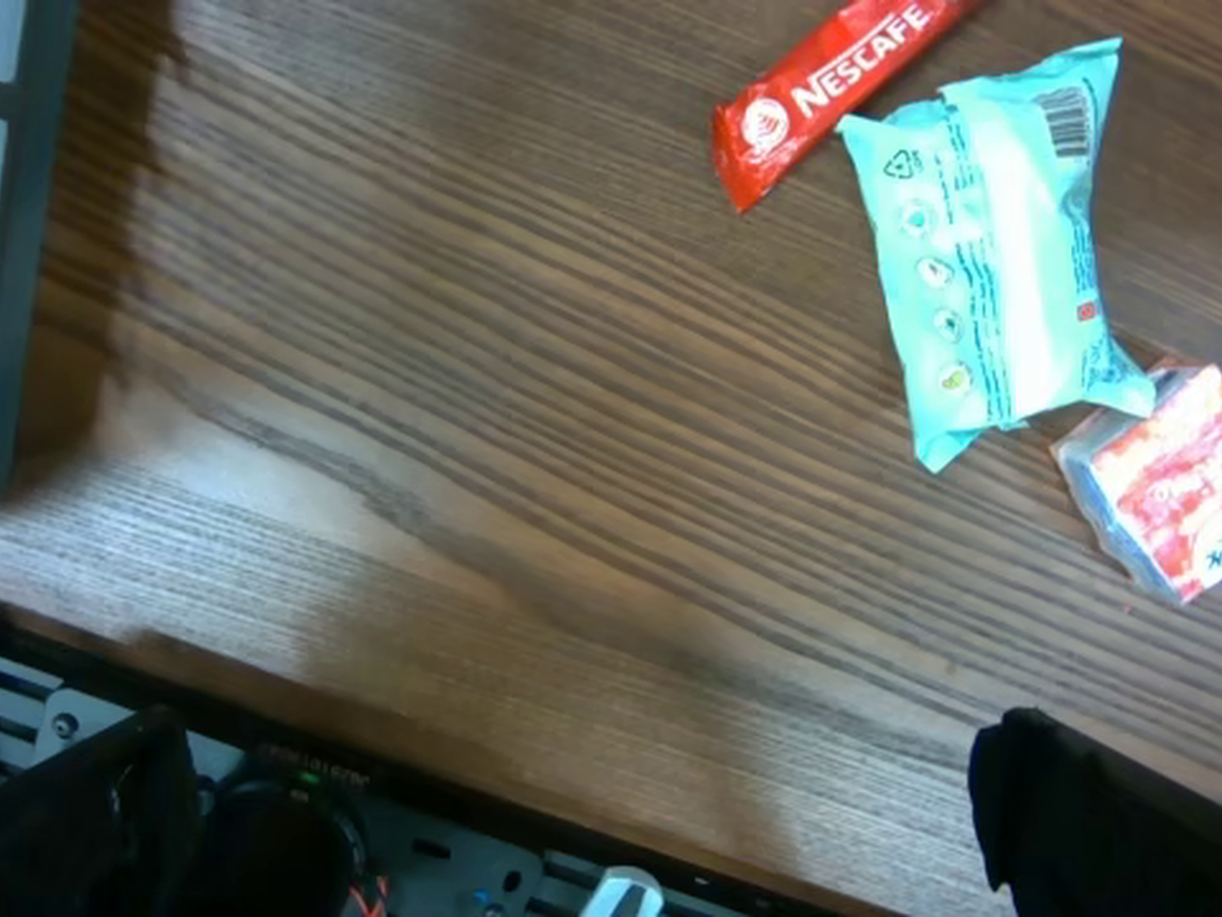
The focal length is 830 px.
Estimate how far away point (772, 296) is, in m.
0.294
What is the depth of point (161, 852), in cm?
9.0
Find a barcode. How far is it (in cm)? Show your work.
Pixel: (1065, 105)
Endpoints: (1058, 89), (1082, 156)
Span in the image = √((1082 - 1058)² + (156 - 89)²) = 71 px
Actual span ≈ 2.2 cm
Distance from the camera = focal length × actual span / span in the image = 830 × 2.2 / 71 = 25.7 cm
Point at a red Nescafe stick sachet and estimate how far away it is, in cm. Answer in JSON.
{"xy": [833, 72], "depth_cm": 26.4}
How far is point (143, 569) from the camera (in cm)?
32.5
